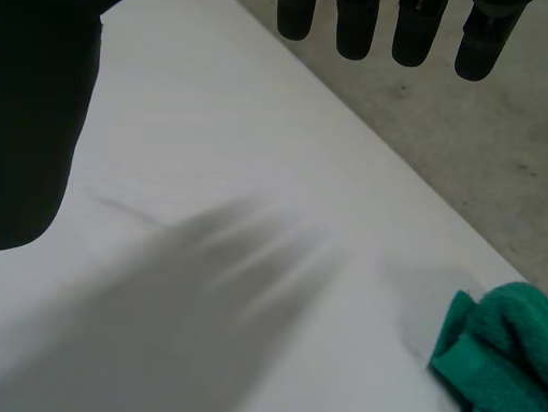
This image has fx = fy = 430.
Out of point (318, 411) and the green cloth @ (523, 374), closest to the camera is point (318, 411).
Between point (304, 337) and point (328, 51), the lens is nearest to point (304, 337).
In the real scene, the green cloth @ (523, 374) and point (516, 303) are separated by 48mm, point to point.
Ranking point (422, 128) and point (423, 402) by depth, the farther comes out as point (422, 128).
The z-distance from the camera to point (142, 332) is 188mm.
